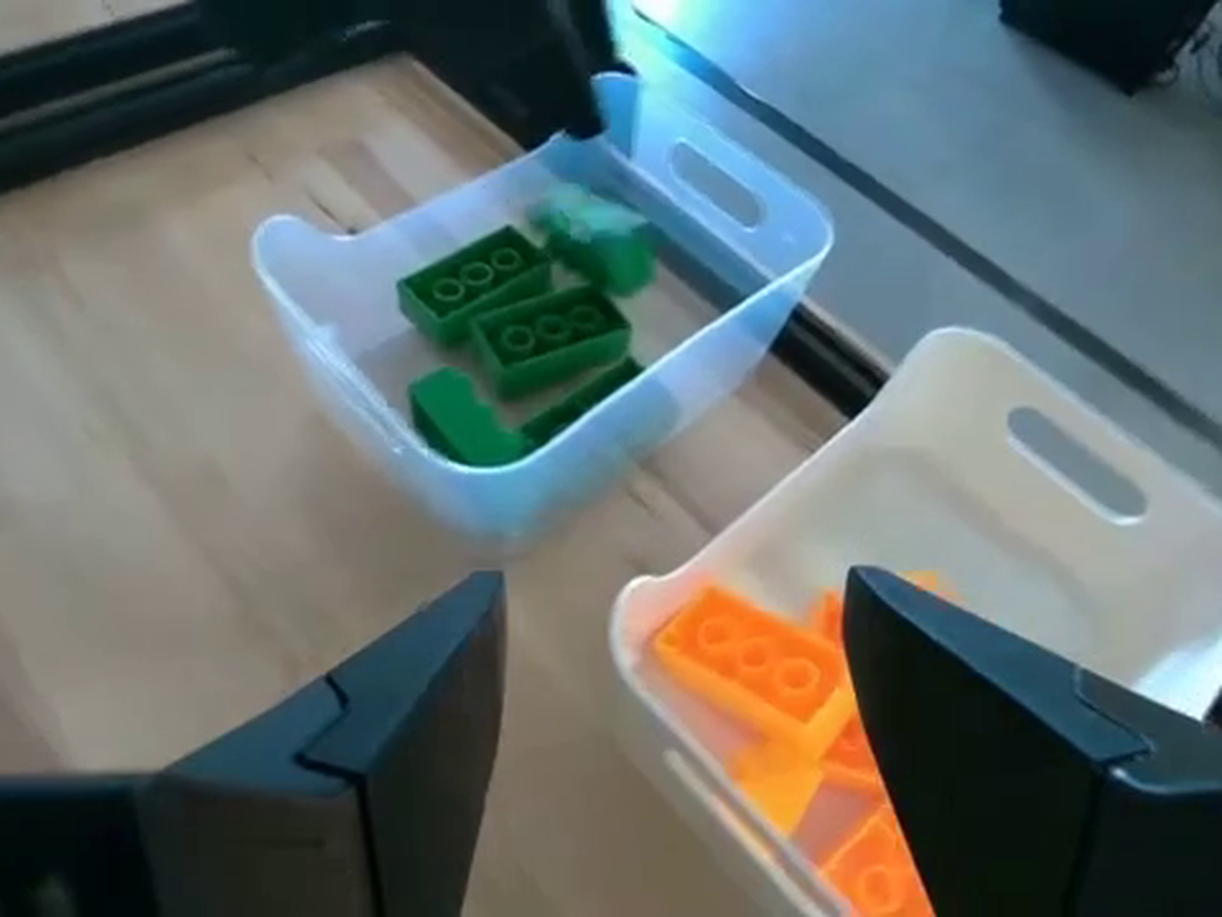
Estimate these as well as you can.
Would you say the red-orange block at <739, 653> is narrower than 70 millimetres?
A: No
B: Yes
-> B
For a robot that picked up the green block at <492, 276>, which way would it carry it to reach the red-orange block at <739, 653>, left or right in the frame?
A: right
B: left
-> A
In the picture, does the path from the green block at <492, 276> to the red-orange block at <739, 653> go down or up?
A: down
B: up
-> A
